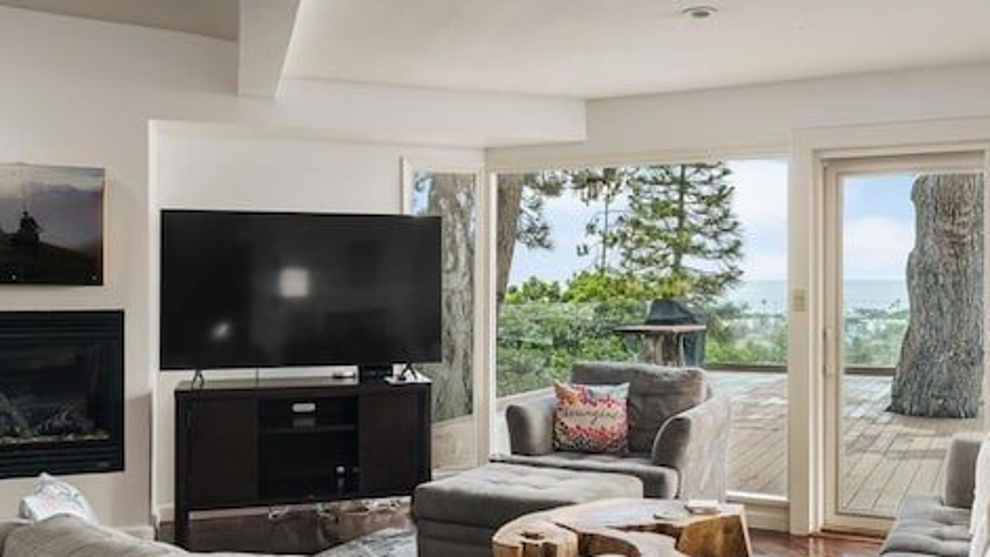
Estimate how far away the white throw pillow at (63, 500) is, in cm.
236.9
